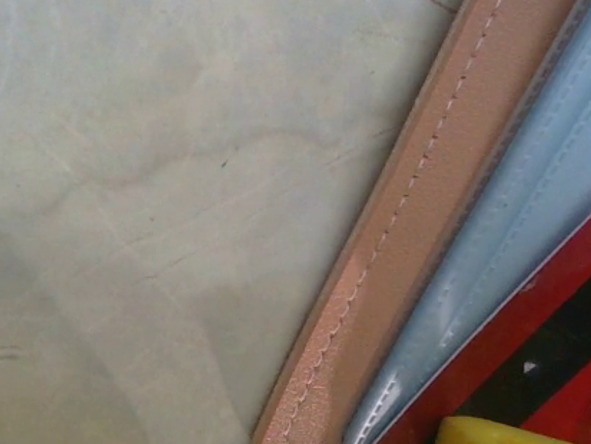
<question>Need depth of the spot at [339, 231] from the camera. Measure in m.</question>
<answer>Estimated at 0.083m.</answer>
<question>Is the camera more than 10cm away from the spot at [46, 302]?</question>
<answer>no</answer>
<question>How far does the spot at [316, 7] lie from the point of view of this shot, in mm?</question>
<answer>About 73mm.</answer>
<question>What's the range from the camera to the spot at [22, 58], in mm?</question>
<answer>About 64mm from the camera.</answer>
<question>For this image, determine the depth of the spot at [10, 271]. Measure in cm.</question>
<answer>That's 6.9cm.</answer>
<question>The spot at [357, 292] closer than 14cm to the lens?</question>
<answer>yes</answer>
